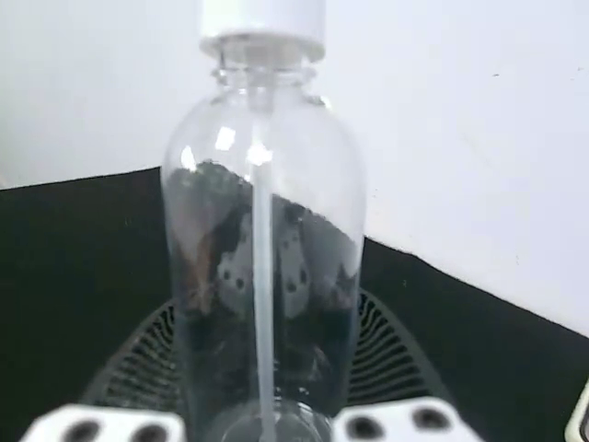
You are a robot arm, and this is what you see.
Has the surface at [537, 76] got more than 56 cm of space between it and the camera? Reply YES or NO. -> NO
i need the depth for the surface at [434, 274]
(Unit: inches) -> roughly 13.0 in
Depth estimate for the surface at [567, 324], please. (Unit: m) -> roughly 0.317 m
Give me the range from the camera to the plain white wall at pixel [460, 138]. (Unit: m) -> roughly 0.343 m
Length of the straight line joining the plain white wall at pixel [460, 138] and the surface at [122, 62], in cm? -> roughly 51.0 cm
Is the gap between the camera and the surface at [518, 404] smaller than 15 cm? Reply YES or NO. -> NO
